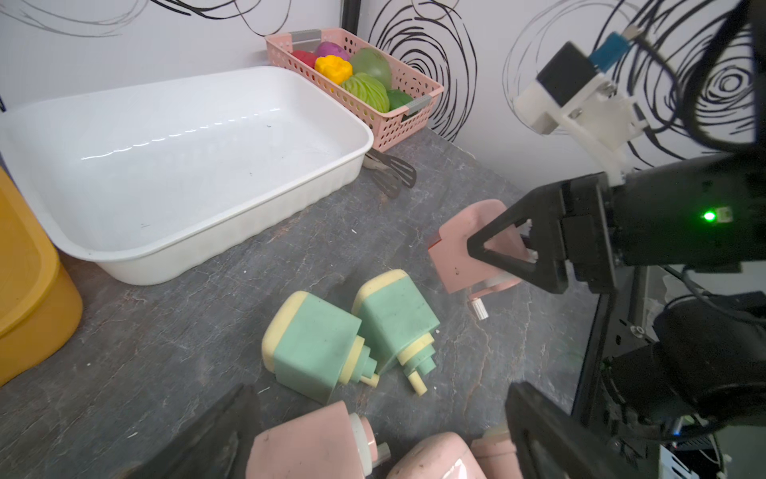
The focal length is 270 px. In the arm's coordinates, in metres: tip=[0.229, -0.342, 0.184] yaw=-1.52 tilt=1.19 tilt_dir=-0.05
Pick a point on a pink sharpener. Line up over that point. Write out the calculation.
Pink sharpener: pixel (306, 448)
Spot straight below the gripper: (342, 435)
Offset right in the image ≈ -0.021 m
Offset up in the image ≈ -0.007 m
Image right, in the arm's axes = (cos(yaw), sin(yaw)) = (cos(-1.52), sin(-1.52)) = (0.051, -0.999)
Image up, in the arm's axes = (-sin(yaw), cos(yaw)) = (0.999, 0.051)
Move = offset right * image right + offset up * image up = -0.021 * (0.051, -0.999) + (-0.007) * (0.999, 0.051) = (-0.008, 0.021) m
Goal = tip + move = (0.229, -0.342) + (-0.008, 0.021) = (0.221, -0.321) m
Distance to move = sqrt((-0.008)^2 + 0.021^2) = 0.022 m
Lined up before the move (within 0.02 m)? 0.022 >= 0.02, so no
